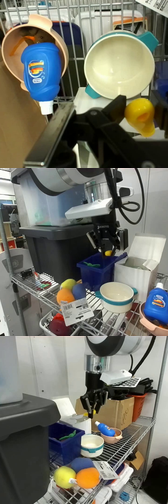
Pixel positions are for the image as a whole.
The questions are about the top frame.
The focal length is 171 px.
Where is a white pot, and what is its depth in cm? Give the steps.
Position in the image: (119, 65)
Edge pixels: (84, 61), (154, 68)
Apparent size = √((154 − 84)² + (68 − 61)²) = 70 px
Actual size ≈ 12.4 cm
Distance = focal length × actual size / apparent size = 171 × 12.4 / 70 = 30.3 cm
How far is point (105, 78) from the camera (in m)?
0.344
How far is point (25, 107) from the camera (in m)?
0.389
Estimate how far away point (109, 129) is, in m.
0.099
